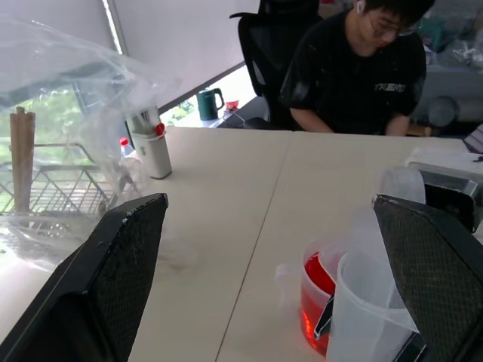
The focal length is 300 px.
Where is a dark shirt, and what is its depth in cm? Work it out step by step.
Location: (355, 68)
Opposite edges: (295, 56), (420, 97)
Apparent size = √((420 - 295)² + (97 - 56)²) = 132 px
Physical size ≈ 42.6 cm
Distance from the camera = focal length · physical size / apparent size = 300 · 42.6 / 132 = 96.8 cm
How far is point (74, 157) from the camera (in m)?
0.346
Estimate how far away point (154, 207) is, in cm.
9.0
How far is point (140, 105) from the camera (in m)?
0.346
